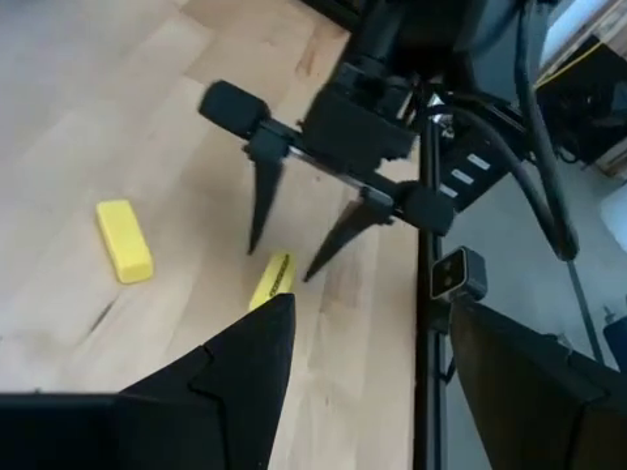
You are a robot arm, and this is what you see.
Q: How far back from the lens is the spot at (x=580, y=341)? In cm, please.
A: Its depth is about 204.0 centimetres.
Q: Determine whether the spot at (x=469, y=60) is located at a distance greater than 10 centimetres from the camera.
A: Yes.
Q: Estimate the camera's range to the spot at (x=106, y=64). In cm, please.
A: I'd estimate 38.1 centimetres.
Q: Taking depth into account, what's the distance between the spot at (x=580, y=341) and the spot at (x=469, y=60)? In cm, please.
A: Roughly 229.7 centimetres in a straight line.
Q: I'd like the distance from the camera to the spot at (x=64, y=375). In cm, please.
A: Approximately 23.5 centimetres.
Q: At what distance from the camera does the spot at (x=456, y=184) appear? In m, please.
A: That's 0.815 metres.
